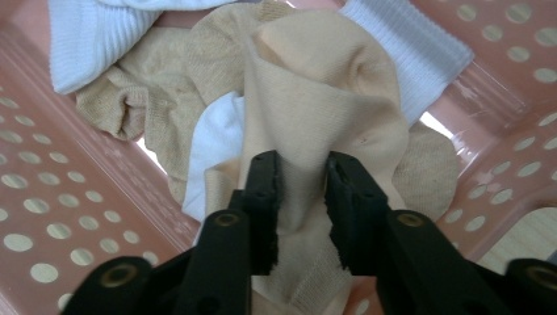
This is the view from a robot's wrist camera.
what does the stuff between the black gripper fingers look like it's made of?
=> soft knit fabric
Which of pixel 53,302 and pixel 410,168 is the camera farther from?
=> pixel 410,168
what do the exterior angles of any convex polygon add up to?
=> They always add up to 360 degrees, taking one at each vertex.
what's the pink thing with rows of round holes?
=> a laundry basket
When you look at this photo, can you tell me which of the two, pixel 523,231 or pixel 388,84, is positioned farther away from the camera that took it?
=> pixel 523,231
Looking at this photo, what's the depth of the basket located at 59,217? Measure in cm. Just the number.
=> 12.5
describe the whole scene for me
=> A black two-finger gripper is reaching down into a pink plastic basket with round holes. Beige and white socks are piled inside, and a beige one is between the fingers. A bit of light, wood-like surface shows outside the basket at the lower right.
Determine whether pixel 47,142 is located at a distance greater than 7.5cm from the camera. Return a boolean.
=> true
